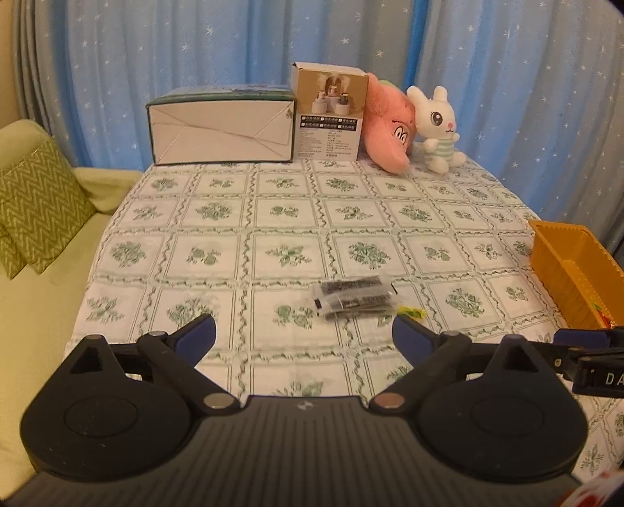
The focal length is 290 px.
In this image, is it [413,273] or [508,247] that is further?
[508,247]

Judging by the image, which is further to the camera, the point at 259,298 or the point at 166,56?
the point at 166,56

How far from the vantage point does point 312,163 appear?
21.48 inches

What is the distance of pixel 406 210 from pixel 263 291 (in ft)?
0.881

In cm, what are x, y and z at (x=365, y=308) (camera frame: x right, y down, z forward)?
(6.0, 6.0, 27.8)

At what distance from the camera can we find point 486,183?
57.6cm

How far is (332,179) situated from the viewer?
1.646 ft

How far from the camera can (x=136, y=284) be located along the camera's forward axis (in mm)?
285

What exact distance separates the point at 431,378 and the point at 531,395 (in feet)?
0.096

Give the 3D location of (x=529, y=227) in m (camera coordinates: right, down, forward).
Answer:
(0.445, -0.039, 0.451)

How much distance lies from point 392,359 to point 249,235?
22.4cm

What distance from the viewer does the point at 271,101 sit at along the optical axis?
46.3 centimetres

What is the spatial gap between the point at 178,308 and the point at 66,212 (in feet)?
2.944

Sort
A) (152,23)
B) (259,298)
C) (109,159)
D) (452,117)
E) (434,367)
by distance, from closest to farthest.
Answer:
(434,367) < (259,298) < (452,117) < (152,23) < (109,159)

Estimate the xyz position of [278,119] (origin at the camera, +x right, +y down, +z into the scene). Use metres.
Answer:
(-0.046, -0.226, 0.484)

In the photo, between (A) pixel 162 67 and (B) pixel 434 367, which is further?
(A) pixel 162 67

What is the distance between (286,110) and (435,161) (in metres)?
0.319

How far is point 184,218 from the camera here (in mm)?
378

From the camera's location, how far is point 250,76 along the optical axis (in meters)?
0.763

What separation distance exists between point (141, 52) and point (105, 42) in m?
0.199

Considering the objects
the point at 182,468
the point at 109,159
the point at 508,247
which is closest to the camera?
the point at 182,468

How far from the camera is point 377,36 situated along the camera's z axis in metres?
0.572

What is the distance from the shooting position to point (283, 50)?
69.0cm
